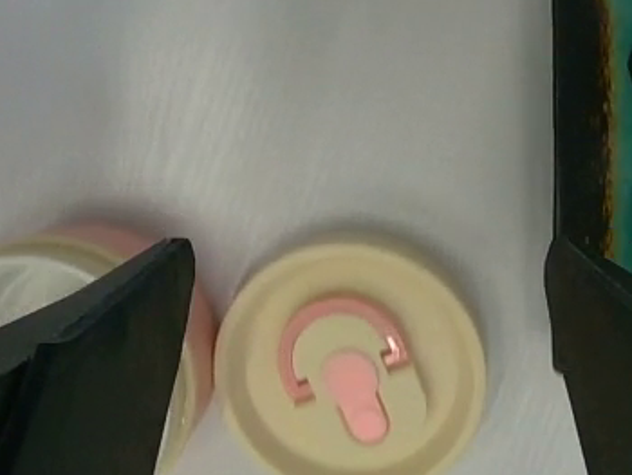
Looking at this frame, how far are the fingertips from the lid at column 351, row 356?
Approx. 15.6 cm.

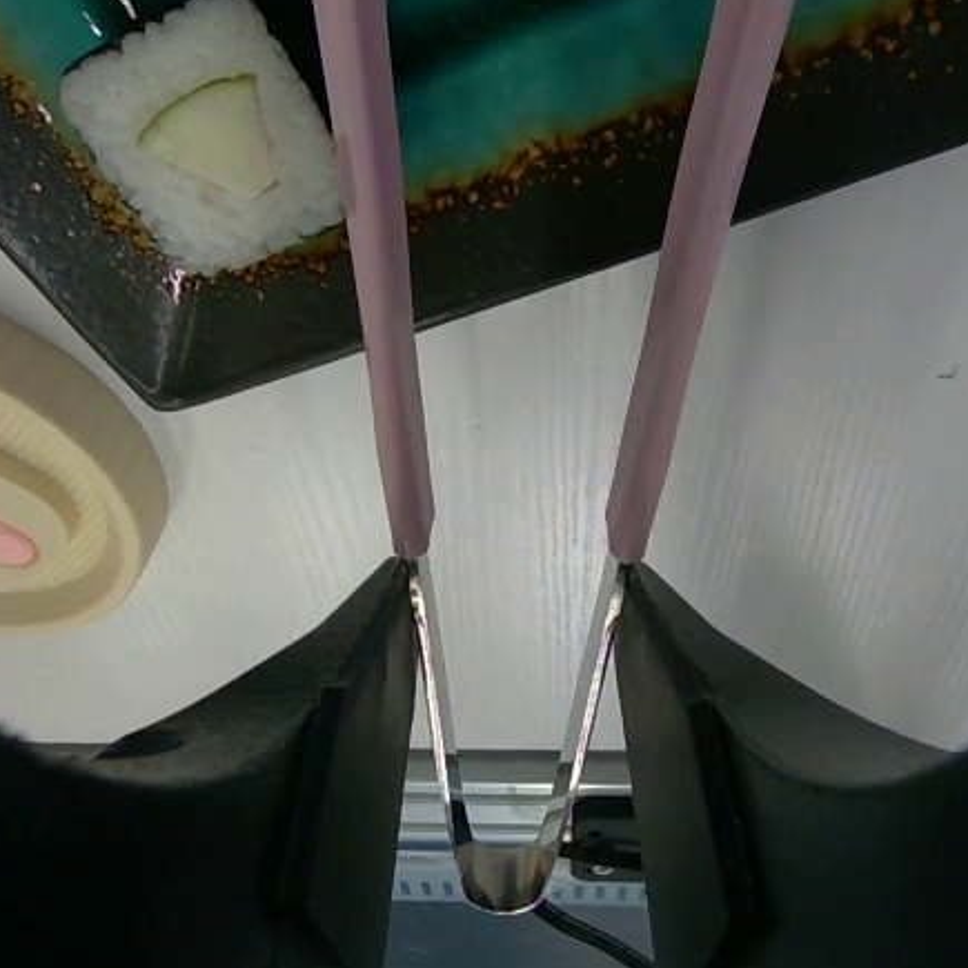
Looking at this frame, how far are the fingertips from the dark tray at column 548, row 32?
Approx. 9.4 cm.

